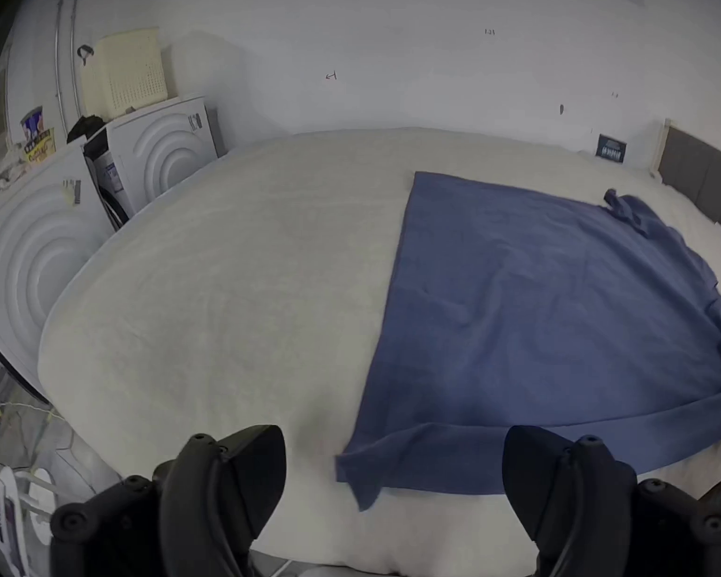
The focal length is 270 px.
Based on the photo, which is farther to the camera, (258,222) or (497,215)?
(258,222)

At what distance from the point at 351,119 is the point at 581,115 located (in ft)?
3.36

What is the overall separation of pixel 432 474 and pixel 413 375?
7.3 centimetres

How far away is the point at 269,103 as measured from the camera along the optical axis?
103.4 centimetres

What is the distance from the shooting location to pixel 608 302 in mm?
205

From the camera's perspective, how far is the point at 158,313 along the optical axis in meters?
0.27

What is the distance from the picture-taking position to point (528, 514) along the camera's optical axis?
0.05 metres

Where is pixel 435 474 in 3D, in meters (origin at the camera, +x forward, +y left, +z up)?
(0.132, -0.043, -0.112)

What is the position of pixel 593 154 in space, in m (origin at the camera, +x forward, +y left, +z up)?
(0.807, -1.037, 0.648)

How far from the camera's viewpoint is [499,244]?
288 mm

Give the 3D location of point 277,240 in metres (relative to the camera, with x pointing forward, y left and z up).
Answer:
(0.343, 0.111, 0.064)

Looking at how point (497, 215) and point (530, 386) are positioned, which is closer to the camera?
point (530, 386)

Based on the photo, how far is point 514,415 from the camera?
15.0cm

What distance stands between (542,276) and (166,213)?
0.74 meters

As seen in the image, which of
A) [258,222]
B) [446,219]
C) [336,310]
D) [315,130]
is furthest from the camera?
[315,130]

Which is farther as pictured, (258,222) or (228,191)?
(228,191)

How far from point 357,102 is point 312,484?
1243 mm

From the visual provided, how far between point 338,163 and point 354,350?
0.48m

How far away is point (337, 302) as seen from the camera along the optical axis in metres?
0.25

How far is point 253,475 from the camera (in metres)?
0.07

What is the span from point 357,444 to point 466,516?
0.277ft

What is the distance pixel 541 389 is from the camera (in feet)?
0.52

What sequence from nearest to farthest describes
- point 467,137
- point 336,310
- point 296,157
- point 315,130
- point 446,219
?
point 336,310 → point 446,219 → point 296,157 → point 467,137 → point 315,130
